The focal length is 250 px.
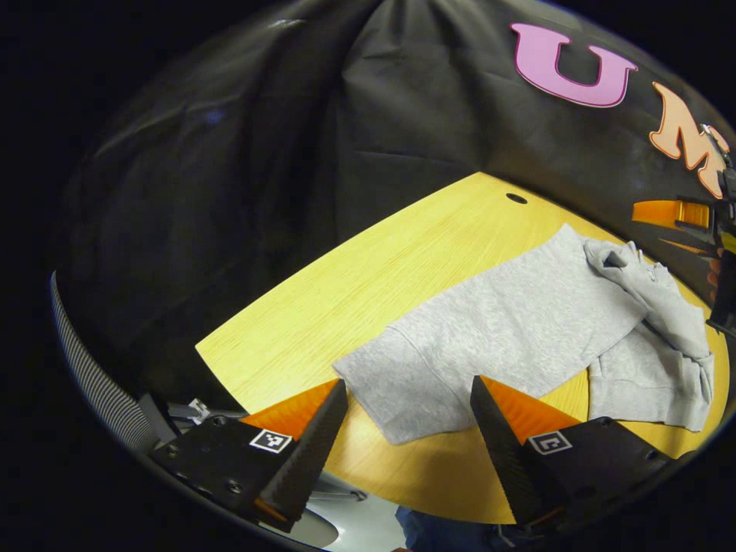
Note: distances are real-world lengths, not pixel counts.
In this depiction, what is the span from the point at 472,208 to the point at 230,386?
46.0 centimetres

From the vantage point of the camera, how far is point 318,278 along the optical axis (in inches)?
10.00

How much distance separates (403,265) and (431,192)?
48.1cm

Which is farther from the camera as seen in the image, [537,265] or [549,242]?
[549,242]

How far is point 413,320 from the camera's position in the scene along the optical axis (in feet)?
0.687

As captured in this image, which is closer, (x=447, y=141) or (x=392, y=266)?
(x=392, y=266)

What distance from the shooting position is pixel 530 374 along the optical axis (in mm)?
165

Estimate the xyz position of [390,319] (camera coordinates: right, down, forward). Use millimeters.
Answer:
(20, 44, 216)

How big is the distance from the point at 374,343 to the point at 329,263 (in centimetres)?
12.3

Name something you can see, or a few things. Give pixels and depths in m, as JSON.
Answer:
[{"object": "grey garment", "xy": [527, 321], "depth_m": 0.210}, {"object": "wooden table", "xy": [351, 292], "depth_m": 0.240}]

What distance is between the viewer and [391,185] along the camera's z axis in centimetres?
66.5

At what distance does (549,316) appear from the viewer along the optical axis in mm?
213

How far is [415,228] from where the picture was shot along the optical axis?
33.5cm

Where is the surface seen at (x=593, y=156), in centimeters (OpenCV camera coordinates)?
(52.1, -34.6, 33.1)

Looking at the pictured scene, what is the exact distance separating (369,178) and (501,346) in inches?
24.60

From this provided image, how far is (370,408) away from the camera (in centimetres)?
15.1

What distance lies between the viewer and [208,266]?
1.410 ft

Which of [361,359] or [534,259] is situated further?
[534,259]
